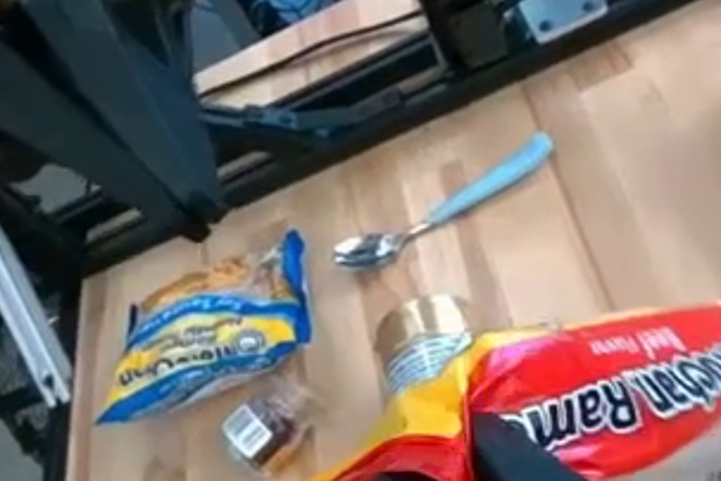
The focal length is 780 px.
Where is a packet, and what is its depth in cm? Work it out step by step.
Pixel: (220, 325)
Edge pixels: (115, 370), (304, 291)
Apparent size = sqrt((304 - 115)**2 + (370 - 291)**2) = 205 px
Physical size ~ 12.9 cm
Distance from the camera = focal length * physical size / apparent size = 780 * 12.9 / 205 = 49.1 cm
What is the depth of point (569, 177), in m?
0.484
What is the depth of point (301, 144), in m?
0.571
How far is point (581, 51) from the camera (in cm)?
53.1
